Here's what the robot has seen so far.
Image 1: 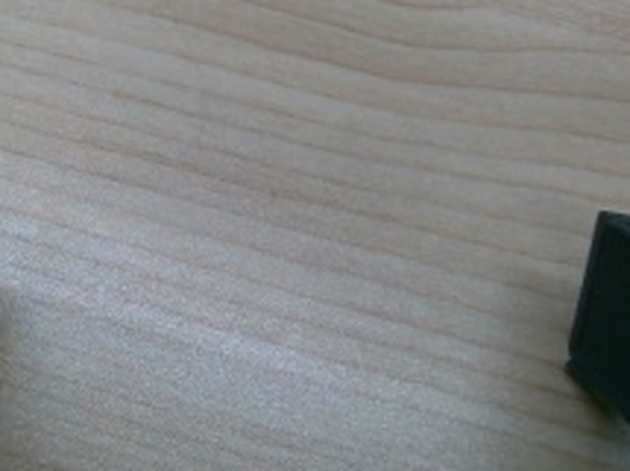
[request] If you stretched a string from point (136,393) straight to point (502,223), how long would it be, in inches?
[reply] 2.5 inches
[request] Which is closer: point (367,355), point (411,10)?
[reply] point (367,355)
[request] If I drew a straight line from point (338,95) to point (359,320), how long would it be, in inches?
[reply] 1.6 inches
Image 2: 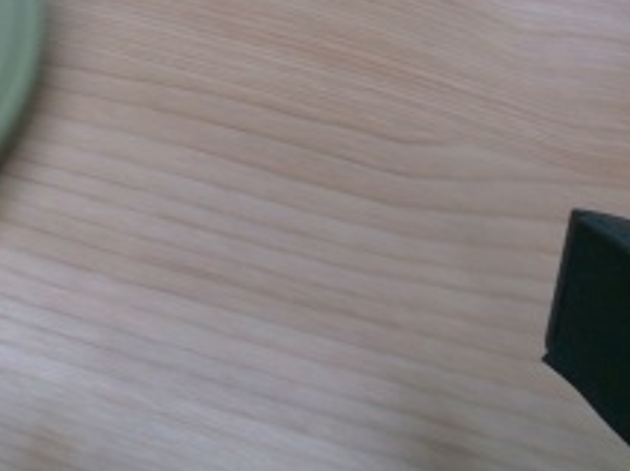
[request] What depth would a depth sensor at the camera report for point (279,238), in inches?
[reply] 5.4 inches
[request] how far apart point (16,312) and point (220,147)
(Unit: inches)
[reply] 2.3 inches
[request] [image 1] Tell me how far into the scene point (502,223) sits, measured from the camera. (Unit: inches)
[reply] 4.4 inches
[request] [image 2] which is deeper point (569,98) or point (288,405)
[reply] point (569,98)
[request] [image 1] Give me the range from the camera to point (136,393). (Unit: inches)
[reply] 3.6 inches
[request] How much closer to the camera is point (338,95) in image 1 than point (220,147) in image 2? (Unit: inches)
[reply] 1.2 inches
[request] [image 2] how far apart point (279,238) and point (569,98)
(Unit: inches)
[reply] 3.4 inches
